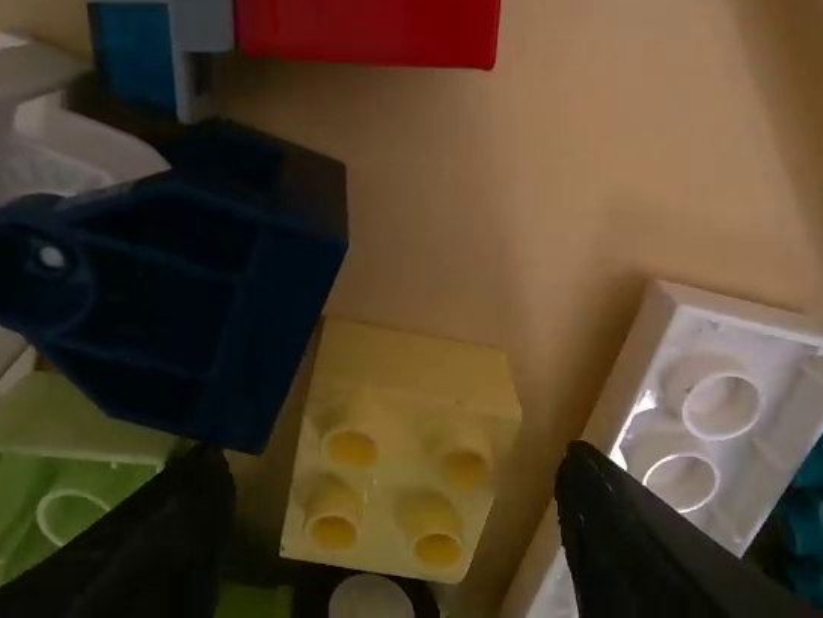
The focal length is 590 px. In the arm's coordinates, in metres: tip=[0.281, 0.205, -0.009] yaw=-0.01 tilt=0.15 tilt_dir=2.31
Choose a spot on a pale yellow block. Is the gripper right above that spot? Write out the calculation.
Pale yellow block: pixel (400, 454)
Spot straight below the gripper: (392, 475)
Gap right in the picture ≈ 0.001 m
Gap up in the picture ≈ 0.007 m
Picture right, in the arm's axes = (cos(yaw), sin(yaw)) = (cos(-0.01), sin(-0.01)) = (1.000, -0.010)
Picture up, in the arm's axes = (-sin(yaw), cos(yaw)) = (0.010, 1.000)
Move = gap right × picture right + gap up × picture up = 0.001 × (1.000, -0.010) + 0.007 × (0.010, 1.000) = (0.001, 0.007) m
Goal = tip + move = (0.281, 0.205) + (0.001, 0.007) = (0.282, 0.212) m
Distance to move = √(0.001² + 0.007²) = 0.007 m
Lined up (within 0.02 m)? 0.007 < 0.02, so yes
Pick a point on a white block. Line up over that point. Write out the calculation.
White block: pixel (694, 422)
Spot straight below the gripper: (392, 475)
Gap right in the picture ≈ 0.050 m
Gap up in the picture ≈ 0.005 m
Picture right, in the arm's axes = (cos(yaw), sin(yaw)) = (cos(-0.01), sin(-0.01)) = (1.000, -0.010)
Picture up, in the arm's axes = (-sin(yaw), cos(yaw)) = (0.010, 1.000)
Move = gap right × picture right + gap up × picture up = 0.050 × (1.000, -0.010) + 0.005 × (0.010, 1.000) = (0.050, 0.005) m
Goal = tip + move = (0.281, 0.205) + (0.050, 0.005) = (0.331, 0.210) m
Distance to move = √(0.050² + 0.005²) = 0.050 m
Lined up already (within 0.02 m)? 0.050 ≥ 0.02, so no
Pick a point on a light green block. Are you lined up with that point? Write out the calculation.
Light green block: pixel (62, 474)
Spot straight below the gripper: (392, 475)
Gap right in the picture ≈ -0.048 m
Gap up in the picture ≈ 0.007 m
Picture right, in the arm's axes = (cos(yaw), sin(yaw)) = (cos(-0.01), sin(-0.01)) = (1.000, -0.010)
Picture up, in the arm's axes = (-sin(yaw), cos(yaw)) = (0.010, 1.000)
Move = gap right × picture right + gap up × picture up = -0.048 × (1.000, -0.010) + 0.007 × (0.010, 1.000) = (-0.048, 0.007) m
Goal = tip + move = (0.281, 0.205) + (-0.048, 0.007) = (0.233, 0.212) m
Distance to move = √((-0.048)² + 0.007²) = 0.049 m
Lined up (within 0.02 m)? 0.049 ≥ 0.02, so no
